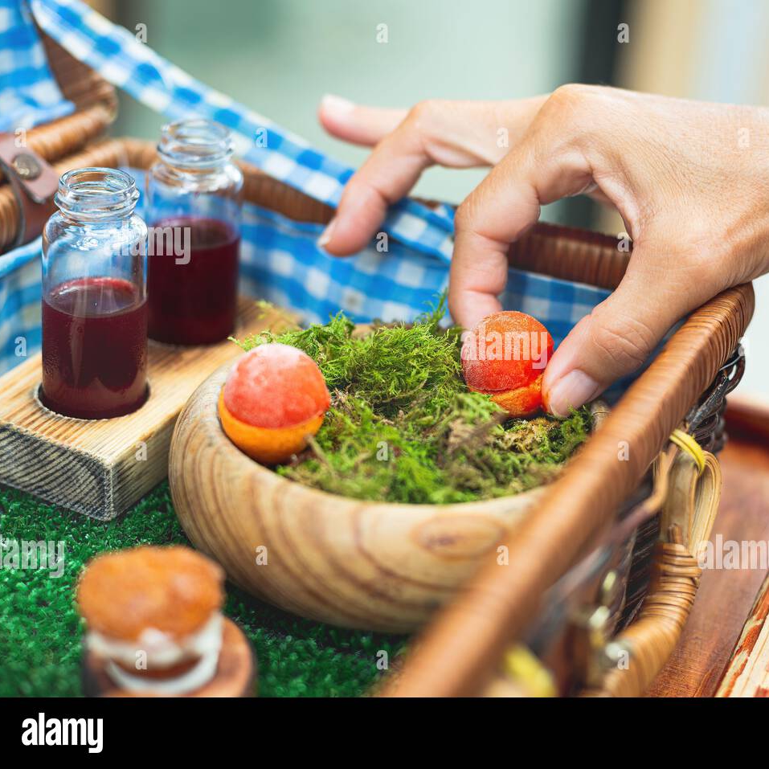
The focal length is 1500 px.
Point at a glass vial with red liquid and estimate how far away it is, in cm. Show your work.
Position in the image: (93, 298)
Edges: (93, 417), (96, 168)
Size in the image = sqrt((96 - 93)^2 + (417 - 168)^2) = 249 px
True size: about 9.0 cm
Distance = focal length * true size / size in the image = 1500 * 9.0 / 249 = 54.2 cm
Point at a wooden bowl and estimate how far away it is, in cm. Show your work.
Position in the image: (326, 531)
Edges: (169, 480), (505, 566)
Size in the image = sqrt((505 - 169)^2 + (566 - 480)^2) = 347 px
True size: about 10.7 cm
Distance = focal length * true size / size in the image = 1500 * 10.7 / 347 = 46.3 cm
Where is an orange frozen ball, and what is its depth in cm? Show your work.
Position in the image: (273, 402)
Edges: (253, 458), (292, 347)
Size in the image = sqrt((292 - 253)^2 + (458 - 347)^2) = 118 px
True size: about 3.8 cm
Distance = focal length * true size / size in the image = 1500 * 3.8 / 118 = 48.3 cm
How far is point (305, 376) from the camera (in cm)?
49.1
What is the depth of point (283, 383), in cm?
48.4
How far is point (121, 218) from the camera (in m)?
0.538
